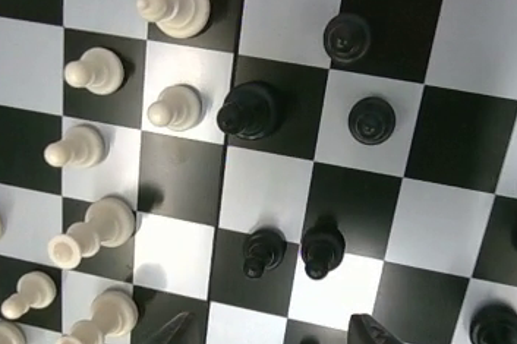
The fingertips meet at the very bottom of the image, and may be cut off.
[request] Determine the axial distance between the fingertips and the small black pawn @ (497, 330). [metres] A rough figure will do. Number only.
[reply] 0.03
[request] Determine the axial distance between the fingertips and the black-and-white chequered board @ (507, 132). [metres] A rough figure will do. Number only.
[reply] 0.07
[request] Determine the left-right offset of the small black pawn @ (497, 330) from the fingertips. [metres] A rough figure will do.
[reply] right by 0.08
